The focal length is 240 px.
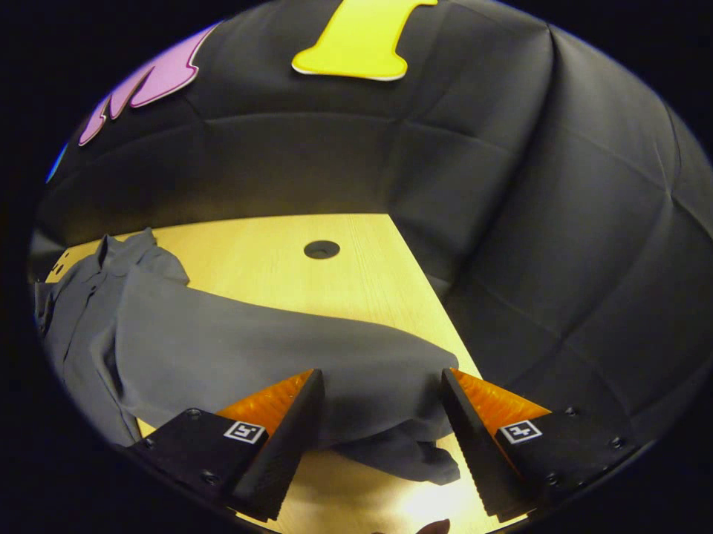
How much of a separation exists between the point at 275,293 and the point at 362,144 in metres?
0.278

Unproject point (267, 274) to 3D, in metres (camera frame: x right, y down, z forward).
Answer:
(-0.111, 0.010, 0.280)

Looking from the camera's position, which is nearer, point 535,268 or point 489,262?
point 535,268

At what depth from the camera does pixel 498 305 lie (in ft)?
1.174

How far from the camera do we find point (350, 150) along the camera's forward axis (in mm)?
334

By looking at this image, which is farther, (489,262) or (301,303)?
(489,262)

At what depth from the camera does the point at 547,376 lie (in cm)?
30.1

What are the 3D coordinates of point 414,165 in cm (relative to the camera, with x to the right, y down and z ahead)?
(9.5, -19.8, 36.1)

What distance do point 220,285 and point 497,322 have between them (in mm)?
441

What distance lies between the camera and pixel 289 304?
0.238 m

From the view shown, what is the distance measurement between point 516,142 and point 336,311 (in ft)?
1.396

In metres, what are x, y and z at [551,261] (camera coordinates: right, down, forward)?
(0.301, -0.013, 0.279)

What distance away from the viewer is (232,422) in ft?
0.216

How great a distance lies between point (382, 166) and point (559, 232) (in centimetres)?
31.5

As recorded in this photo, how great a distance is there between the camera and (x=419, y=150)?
33.8 centimetres

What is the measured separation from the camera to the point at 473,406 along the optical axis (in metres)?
0.084

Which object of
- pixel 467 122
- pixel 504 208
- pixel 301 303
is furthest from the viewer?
pixel 504 208

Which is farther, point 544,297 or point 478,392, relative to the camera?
point 544,297

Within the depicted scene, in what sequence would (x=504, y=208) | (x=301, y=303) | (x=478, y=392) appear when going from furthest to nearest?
(x=504, y=208)
(x=301, y=303)
(x=478, y=392)

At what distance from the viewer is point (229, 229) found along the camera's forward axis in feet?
1.237

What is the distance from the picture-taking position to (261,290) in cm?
25.4

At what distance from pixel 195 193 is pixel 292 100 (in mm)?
248

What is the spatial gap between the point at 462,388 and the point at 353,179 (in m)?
0.375
